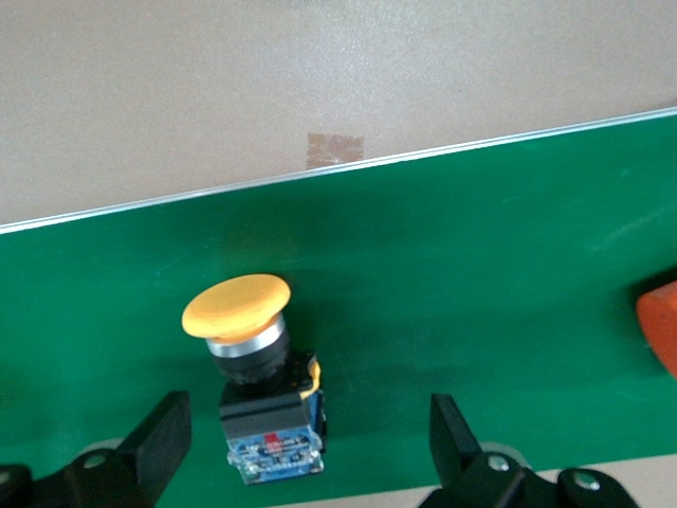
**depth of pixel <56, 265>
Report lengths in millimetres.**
159

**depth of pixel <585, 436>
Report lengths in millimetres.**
179

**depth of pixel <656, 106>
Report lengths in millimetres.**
206

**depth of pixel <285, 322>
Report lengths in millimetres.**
165

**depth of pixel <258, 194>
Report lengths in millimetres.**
150

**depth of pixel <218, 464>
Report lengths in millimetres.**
186

